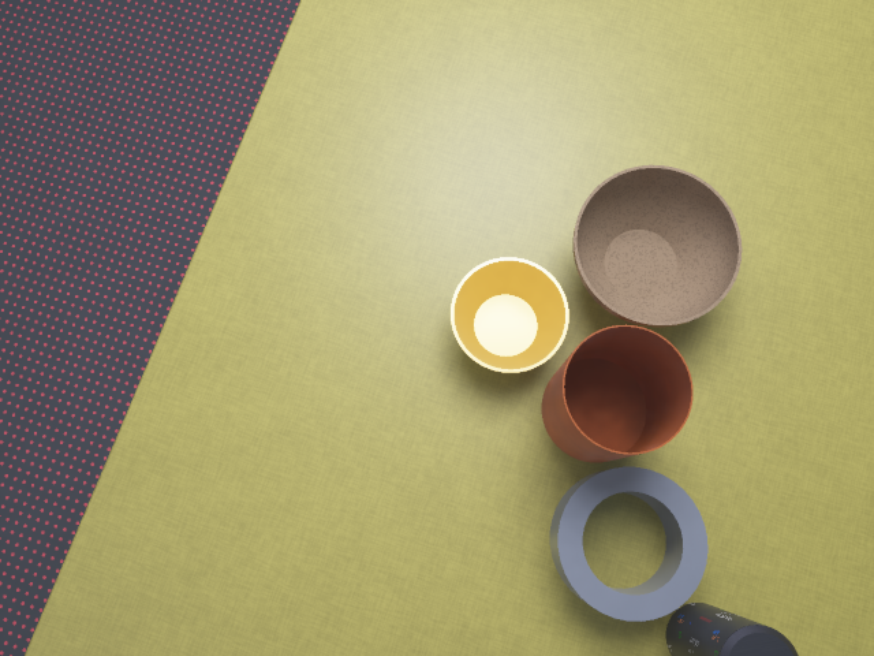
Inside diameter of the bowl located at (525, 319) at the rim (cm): 9.0
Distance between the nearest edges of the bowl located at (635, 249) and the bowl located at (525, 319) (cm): 1.7
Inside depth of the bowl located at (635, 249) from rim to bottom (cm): 5.7
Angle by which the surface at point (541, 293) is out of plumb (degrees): 24
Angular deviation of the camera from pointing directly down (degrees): 12
